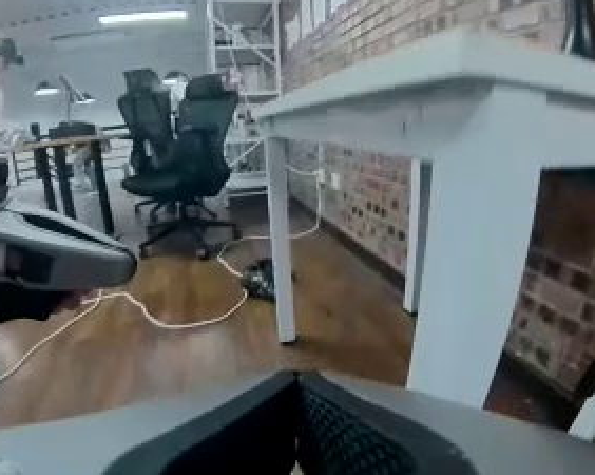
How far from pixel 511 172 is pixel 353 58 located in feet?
5.006

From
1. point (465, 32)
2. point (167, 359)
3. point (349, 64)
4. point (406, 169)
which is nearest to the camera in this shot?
point (465, 32)

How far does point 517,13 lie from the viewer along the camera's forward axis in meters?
0.584

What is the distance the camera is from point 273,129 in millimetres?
752

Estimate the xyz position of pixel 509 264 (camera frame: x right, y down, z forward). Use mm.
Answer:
(134, 19, 182)

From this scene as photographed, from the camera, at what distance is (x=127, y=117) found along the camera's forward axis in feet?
7.335

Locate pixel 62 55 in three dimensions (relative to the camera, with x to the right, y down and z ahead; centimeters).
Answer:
(-379.0, -284.6, 394.9)

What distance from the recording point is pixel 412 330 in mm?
1088

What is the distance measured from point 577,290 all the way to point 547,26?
23.93 inches

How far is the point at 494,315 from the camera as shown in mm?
195

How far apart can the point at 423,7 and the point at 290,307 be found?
1109 mm

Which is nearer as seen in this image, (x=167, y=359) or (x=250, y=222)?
(x=167, y=359)

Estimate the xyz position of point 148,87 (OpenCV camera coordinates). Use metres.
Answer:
(-1.152, -1.143, 2.170)

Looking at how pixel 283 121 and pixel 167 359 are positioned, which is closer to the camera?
pixel 283 121

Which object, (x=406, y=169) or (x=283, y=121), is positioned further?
(x=406, y=169)

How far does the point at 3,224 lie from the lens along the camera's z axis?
6.19 inches

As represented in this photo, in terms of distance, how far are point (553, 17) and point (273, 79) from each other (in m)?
2.741

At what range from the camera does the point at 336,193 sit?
1893 millimetres

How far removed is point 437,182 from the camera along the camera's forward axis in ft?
0.640

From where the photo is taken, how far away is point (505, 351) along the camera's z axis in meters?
0.810

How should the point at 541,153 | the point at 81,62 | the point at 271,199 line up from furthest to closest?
1. the point at 81,62
2. the point at 271,199
3. the point at 541,153

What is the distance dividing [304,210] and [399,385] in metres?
1.828

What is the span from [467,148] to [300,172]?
7.869 ft
